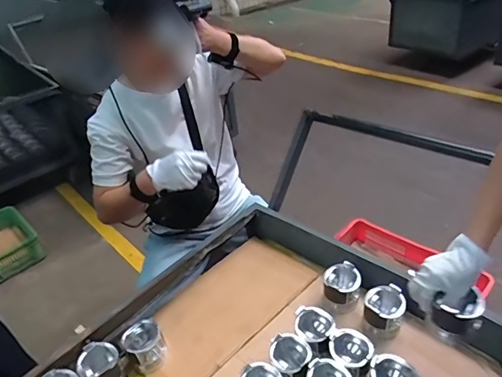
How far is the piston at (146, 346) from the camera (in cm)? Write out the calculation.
Opposite edges: (132, 325), (161, 365)
Real span ≈ 11.2 cm
Apparent span = √((161 - 132)² + (365 - 325)²) = 49 px
Focal length ≈ 420 px
Depth = focal length · real span / apparent span = 420 · 11.2 / 49 = 96.0 cm
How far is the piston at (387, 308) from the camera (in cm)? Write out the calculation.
Opposite edges: (384, 285), (384, 339)
Real span ≈ 12.5 cm
Apparent span = 339 - 285 = 54 px
Depth = focal length · real span / apparent span = 420 · 12.5 / 54 = 97.2 cm
